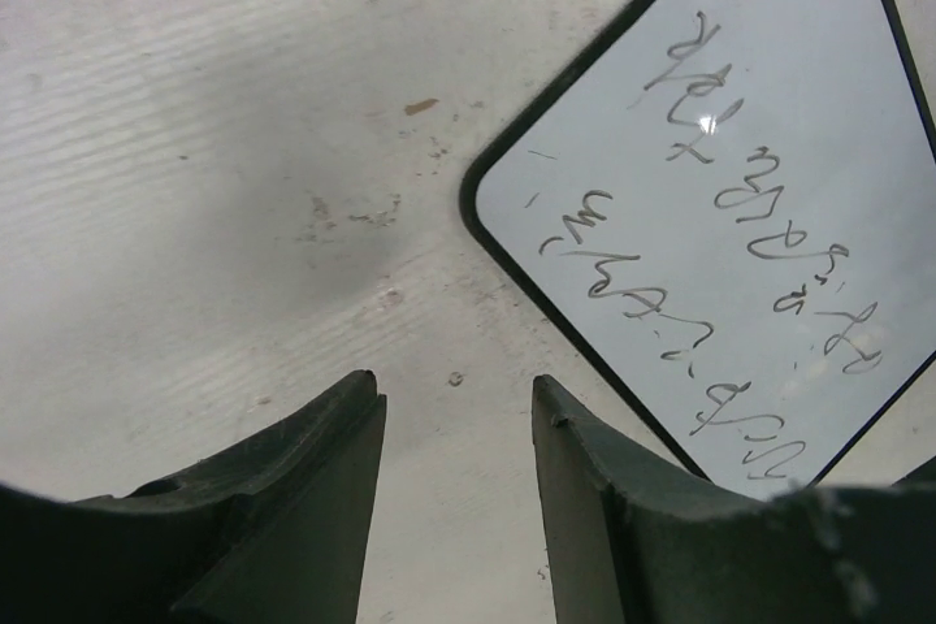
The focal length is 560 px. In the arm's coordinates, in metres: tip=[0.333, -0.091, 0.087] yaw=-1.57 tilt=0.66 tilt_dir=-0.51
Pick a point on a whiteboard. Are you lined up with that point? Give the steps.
Whiteboard: at (707, 200)
Spot straight below the gripper: (389, 301)
Gap right in the image ≈ 0.149 m
Gap up in the image ≈ 0.034 m
Image right, in the arm's axes = (cos(yaw), sin(yaw)) = (cos(-1.57), sin(-1.57)) = (0.001, -1.000)
Image up, in the arm's axes = (-sin(yaw), cos(yaw)) = (1.000, 0.001)
Move = gap right × image right + gap up × image up = 0.149 × (0.001, -1.000) + 0.034 × (1.000, 0.001) = (0.034, -0.149) m
New position = tip + move = (0.333, -0.091) + (0.034, -0.149) = (0.367, -0.240) m
Length of the move = √(0.034² + (-0.149)²) = 0.153 m
Lined up (within 0.02 m)? 0.153 ≥ 0.02, so no
